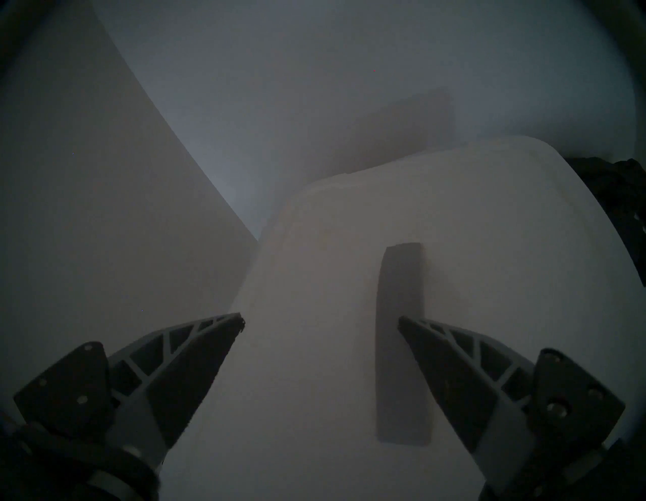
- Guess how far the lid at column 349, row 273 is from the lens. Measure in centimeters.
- Roughly 19.5 cm.
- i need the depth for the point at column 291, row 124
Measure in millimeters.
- Maybe 424 mm.
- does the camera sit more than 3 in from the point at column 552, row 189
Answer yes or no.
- Yes
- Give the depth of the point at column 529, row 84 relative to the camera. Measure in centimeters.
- Looks like 32.4 cm.
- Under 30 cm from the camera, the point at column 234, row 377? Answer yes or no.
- Yes
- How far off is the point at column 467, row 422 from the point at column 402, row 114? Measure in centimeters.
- Estimated: 44.4 cm.
